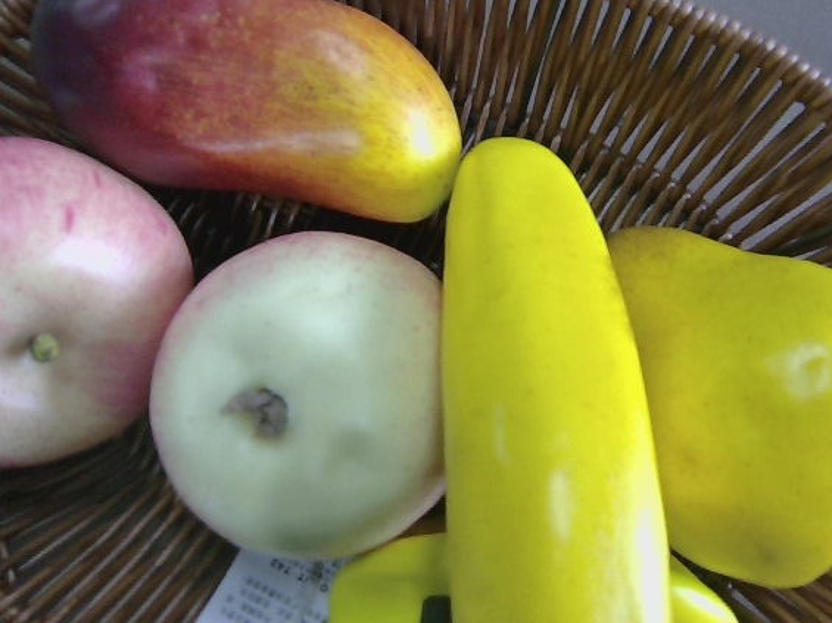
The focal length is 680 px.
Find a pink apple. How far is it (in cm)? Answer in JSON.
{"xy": [96, 268], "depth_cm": 16.0}
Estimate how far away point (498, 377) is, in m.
0.127
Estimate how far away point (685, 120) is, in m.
0.197
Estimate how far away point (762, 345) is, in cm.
14.2
